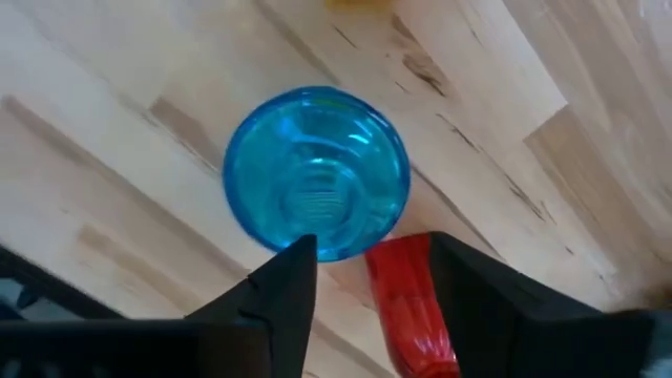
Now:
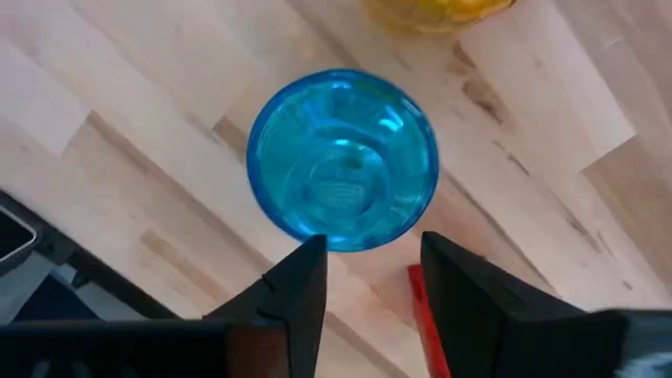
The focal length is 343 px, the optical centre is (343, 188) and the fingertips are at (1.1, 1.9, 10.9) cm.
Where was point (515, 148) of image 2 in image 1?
[458, 120]
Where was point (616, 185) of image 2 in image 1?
[553, 152]
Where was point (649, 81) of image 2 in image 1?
[575, 51]
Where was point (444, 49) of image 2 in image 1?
[383, 21]
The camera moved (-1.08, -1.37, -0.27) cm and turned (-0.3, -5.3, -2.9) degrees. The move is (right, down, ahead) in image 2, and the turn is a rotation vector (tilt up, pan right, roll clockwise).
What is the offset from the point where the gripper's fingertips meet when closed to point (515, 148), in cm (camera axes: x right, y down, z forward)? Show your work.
Match in image 1: (458, 120)
Lens distortion: small
Without the rotation = (458, 120) rotated by (0.3, 5.3, 2.9) degrees = (498, 123)
Disparity in y = 123 - 148 = -25 px
Pixels from centre = 123 - 188 = -65 px
Depth = (focal length · move down - pixels from centre · move ahead) / disparity = (343 · (-1.37) - (-65) · (-0.27)) / (-25) = (-469.91 - 17.55) / (-25) = -487.46 / (-25) = 19.5 cm
Right of the camera = (x - centre x) · depth / focal length = (515 - 343) · 19.5 / 343 = 9.8 cm
Down from the camera = (y - centre y) · depth / focal length = (148 - 188) · 19.5 / 343 = -2.3 cm
From the fingertips = (right, down, depth) - fingertips = (9.8, -2.3, 19.5) - (1.1, 1.9, 10.9) = (8.7, -4.2, 8.6) cm
Between the fingers? no
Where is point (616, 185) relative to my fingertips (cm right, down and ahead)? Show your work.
Match in image 1: (553, 152)
Lens distortion: small
Without the rotation = (553, 152) rotated by (0.3, 5.3, 2.9) degrees = (601, 160)
Disparity in y = 160 - 185 = -25 px
Pixels from centre = 160 - 188 = -28 px
Depth = (focal length · move down - pixels from centre · move ahead) / disparity = (343 · (-1.37) - (-28) · (-0.27)) / (-25) = (-469.91 - 7.56) / (-25) = -477.47 / (-25) = 19.1 cm
Right of the camera ≈ 15.4 cm
Down from the camera ≈ -0.2 cm
From the fingertips = (right, down, depth) - fingertips = (15.4, -0.2, 19.1) - (1.1, 1.9, 10.9) = (14.3, -2.1, 8.2) cm
Between the fingers? no
